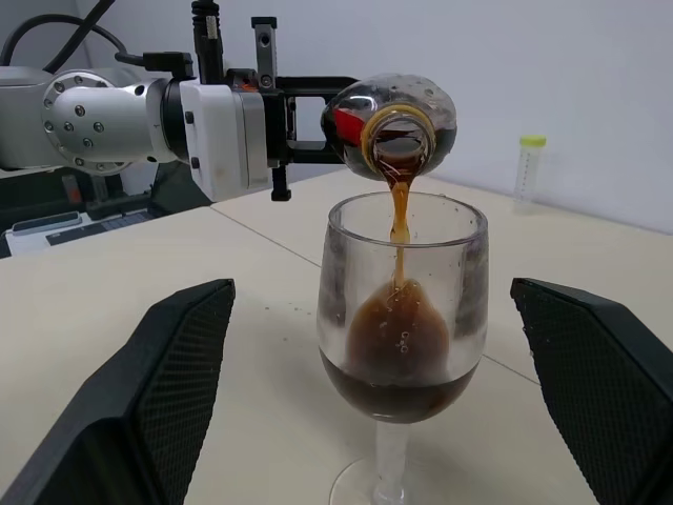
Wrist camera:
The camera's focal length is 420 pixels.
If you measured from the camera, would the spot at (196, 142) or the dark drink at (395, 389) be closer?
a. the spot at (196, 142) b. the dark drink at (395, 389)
b
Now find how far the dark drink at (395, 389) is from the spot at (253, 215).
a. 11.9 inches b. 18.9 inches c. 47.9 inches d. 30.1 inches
b
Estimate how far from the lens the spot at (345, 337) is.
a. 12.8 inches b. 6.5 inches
b
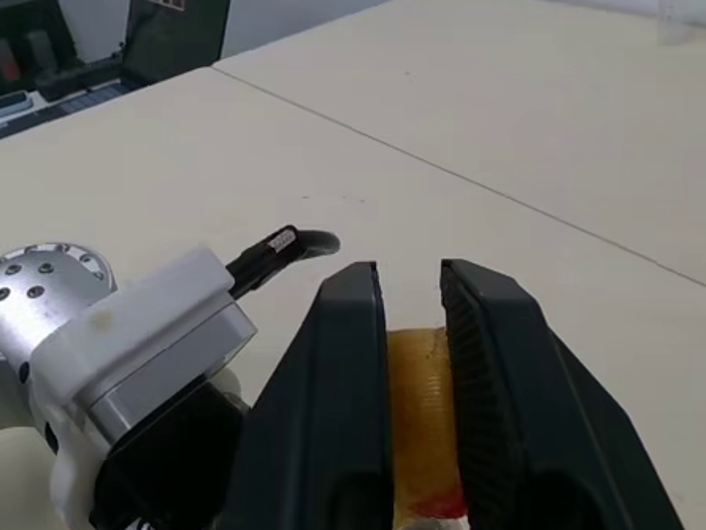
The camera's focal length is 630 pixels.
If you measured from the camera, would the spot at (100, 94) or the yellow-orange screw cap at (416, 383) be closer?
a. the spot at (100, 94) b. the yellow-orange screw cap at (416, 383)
b
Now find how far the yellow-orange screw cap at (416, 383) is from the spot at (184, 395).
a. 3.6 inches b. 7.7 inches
a
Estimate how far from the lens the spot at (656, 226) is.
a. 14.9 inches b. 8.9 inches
a
